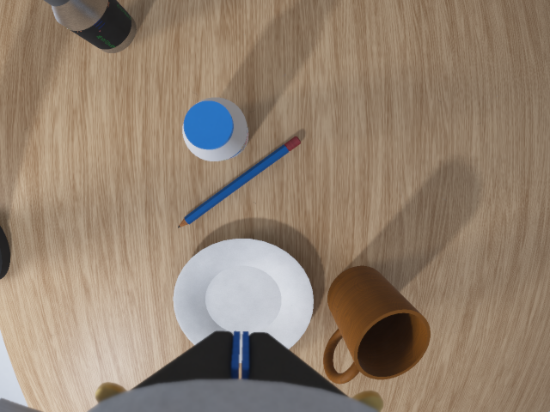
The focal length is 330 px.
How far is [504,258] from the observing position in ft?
1.148

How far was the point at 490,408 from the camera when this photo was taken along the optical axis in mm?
396

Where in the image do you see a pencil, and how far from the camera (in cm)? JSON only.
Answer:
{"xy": [241, 181], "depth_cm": 30.7}

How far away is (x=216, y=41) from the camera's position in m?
0.292

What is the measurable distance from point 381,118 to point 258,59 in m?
0.134

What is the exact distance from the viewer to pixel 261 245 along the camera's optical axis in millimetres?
310

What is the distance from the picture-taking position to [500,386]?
1.275ft

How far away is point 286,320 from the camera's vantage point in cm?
33.1

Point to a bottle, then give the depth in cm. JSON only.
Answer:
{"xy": [215, 130], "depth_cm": 19.4}

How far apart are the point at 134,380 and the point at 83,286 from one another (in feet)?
0.440

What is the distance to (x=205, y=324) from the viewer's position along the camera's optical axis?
1.073ft

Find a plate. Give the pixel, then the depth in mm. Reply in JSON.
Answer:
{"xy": [243, 293], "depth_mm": 329}

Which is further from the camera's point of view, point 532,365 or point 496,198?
point 532,365

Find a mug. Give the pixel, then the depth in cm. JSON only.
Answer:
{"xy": [387, 339], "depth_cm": 29.3}

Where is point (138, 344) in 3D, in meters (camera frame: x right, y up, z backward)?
(-0.153, -0.159, -0.336)

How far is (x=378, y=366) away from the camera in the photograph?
0.847 feet

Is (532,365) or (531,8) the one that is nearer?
(531,8)

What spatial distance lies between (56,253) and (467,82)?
497 mm

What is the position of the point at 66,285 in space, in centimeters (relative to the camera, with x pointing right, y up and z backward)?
(-23.5, -9.1, -32.0)

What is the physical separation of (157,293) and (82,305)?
0.098 m
